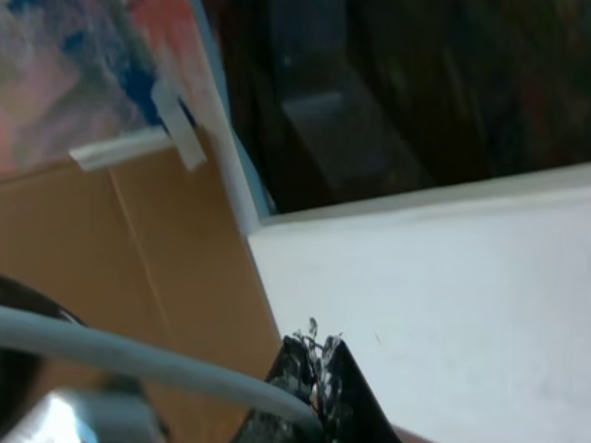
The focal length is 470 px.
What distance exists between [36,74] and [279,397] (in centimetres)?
97.2

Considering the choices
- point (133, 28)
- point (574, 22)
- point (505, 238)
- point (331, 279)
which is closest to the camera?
point (505, 238)

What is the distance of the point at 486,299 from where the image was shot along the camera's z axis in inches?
21.45

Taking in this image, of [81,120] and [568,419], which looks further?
[81,120]

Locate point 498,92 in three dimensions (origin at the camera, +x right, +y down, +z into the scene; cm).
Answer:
(67.3, -42.7, 152.0)

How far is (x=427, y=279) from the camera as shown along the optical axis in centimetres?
61.5

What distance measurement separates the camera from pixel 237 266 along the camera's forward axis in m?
1.014

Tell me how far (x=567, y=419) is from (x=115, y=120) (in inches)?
34.78

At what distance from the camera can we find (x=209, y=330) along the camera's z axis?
97.4 centimetres

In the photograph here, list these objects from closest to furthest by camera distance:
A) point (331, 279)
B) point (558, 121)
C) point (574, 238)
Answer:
point (574, 238) < point (331, 279) < point (558, 121)

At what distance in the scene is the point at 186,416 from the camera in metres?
0.944

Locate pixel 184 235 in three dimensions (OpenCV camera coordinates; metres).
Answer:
(-0.226, 0.028, 0.963)

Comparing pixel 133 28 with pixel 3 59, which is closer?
pixel 3 59

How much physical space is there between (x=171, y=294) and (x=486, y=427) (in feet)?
2.007

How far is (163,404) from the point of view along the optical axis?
92.6 cm

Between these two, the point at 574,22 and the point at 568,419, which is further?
the point at 574,22

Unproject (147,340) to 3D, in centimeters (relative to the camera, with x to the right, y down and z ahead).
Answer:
(-28.6, 23.0, 91.3)

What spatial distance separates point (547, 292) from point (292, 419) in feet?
1.601

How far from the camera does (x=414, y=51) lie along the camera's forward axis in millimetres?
1353

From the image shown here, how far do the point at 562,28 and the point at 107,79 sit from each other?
1697 mm

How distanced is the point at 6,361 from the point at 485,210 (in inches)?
18.09

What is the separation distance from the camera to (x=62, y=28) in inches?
35.06

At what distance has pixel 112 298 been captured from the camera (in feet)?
2.906
